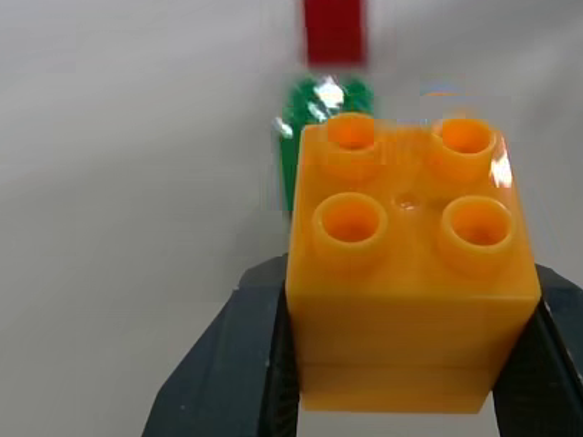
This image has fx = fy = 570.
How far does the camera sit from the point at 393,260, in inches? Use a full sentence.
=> From the look of it, the point at 393,260 is 3.0 inches from the camera.
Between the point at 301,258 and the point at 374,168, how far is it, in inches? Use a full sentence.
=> The point at 301,258 lies at a distance from the point at 374,168 of about 0.8 inches.
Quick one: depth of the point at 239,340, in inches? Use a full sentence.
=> The distance from the camera to the point at 239,340 is 2.7 inches.
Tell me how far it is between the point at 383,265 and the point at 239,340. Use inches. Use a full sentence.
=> The point at 383,265 and the point at 239,340 sit about 0.8 inches from each other.
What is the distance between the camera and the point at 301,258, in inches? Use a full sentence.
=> The point at 301,258 has a depth from the camera of 3.0 inches.
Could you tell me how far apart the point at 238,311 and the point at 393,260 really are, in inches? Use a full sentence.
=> In the real scene, the point at 238,311 and the point at 393,260 are separated by 0.8 inches, point to point.
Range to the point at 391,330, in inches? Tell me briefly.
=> The depth of the point at 391,330 is 3.0 inches.
